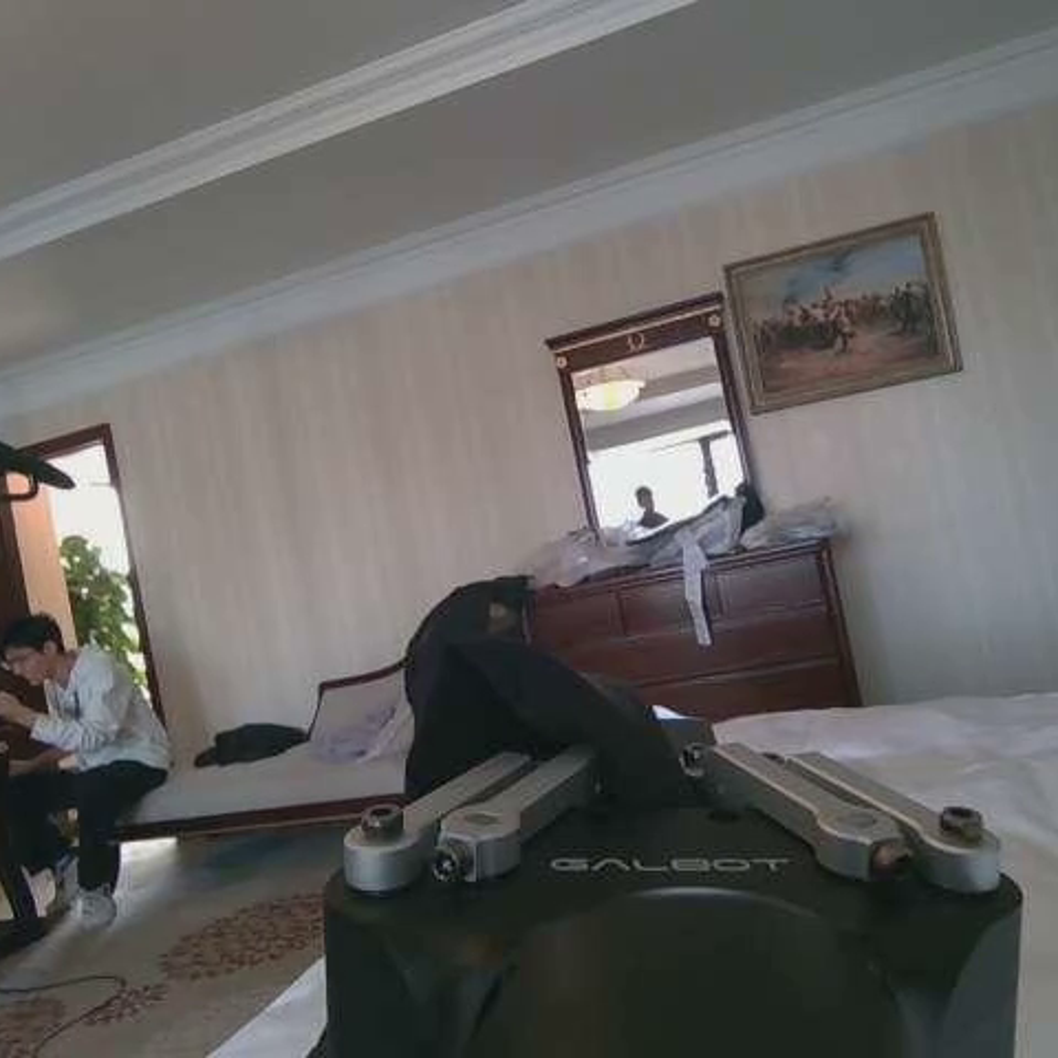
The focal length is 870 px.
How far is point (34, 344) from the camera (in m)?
4.121
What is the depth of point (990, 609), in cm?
325.2
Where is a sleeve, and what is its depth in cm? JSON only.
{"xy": [102, 695], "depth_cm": 338.4}
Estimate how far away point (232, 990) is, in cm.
234.8
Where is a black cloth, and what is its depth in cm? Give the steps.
Position in the image: (102, 792)
Edge pixels: (84, 772), (99, 884)
Size in the image = √((99 - 84)² + (884 - 772)²) = 113 px
True size ≈ 42.1 cm
Depth = focal length × true size / size in the image = 870 × 42.1 / 113 = 324.1 cm
